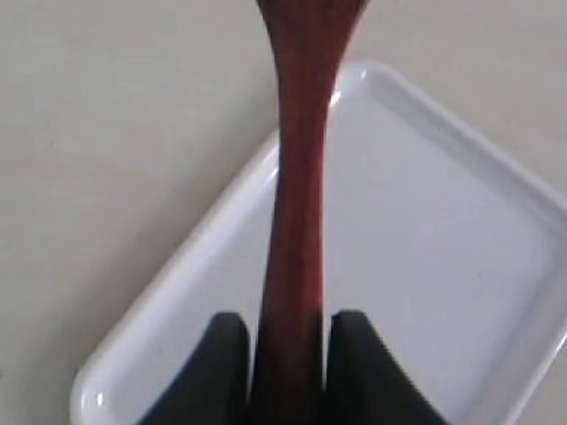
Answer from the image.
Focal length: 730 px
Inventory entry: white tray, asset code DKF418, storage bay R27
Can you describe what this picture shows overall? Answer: A long, glossy reddish-brown object with a narrow middle and a wider top runs down the middle of the view, with two dark gripper fingertips on either side of its lower end. Behind it, a white tray with rounded corners and a raised rim sits at an angle on a pale surface. The picture is somewhat blurry.
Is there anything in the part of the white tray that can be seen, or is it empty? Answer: It looks empty.
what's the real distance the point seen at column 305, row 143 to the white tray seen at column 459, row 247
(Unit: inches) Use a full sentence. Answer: The straight-line distance between the point seen at column 305, row 143 and the white tray seen at column 459, row 247 is 12.0 inches.
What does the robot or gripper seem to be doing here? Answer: Holding a reddish-brown utensil-like object over a tray
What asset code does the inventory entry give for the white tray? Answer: The asset code for the white tray is DKF418.
